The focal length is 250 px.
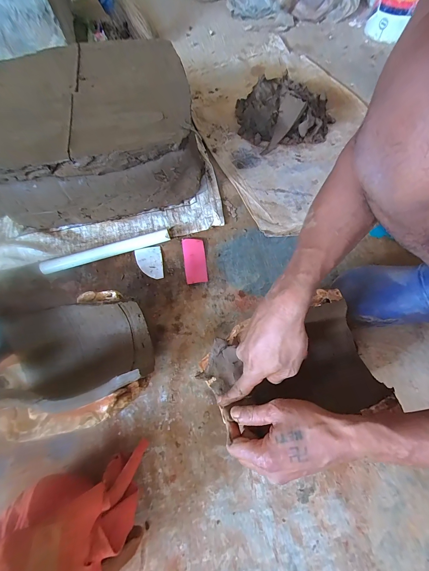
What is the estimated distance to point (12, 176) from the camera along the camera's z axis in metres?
0.45

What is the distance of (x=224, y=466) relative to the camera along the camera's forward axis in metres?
0.38

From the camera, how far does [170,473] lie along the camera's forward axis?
378 mm

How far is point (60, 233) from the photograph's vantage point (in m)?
0.57

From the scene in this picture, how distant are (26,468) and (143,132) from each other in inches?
22.69

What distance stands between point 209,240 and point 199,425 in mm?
353

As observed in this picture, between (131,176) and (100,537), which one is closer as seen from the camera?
(100,537)

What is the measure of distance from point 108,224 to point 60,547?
20.44 inches

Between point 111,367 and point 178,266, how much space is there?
0.750ft

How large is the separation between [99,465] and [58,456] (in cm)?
7.2

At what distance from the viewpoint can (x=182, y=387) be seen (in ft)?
1.41

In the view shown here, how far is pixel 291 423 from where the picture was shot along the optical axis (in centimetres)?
27.1

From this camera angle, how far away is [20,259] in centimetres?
54.2

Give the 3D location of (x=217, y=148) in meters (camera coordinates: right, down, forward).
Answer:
(0.009, -0.362, 0.665)

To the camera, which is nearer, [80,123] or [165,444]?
[165,444]

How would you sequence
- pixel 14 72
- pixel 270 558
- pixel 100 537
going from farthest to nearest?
pixel 14 72
pixel 270 558
pixel 100 537

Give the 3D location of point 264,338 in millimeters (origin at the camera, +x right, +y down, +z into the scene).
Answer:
(60, 63, 302)

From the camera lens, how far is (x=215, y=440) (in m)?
0.39

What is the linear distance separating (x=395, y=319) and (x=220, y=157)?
1.758 ft

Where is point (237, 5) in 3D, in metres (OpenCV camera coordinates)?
(0.087, -1.085, 0.977)

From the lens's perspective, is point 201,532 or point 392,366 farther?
point 392,366

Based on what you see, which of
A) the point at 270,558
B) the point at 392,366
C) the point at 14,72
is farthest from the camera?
the point at 14,72

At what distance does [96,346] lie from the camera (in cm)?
41.4
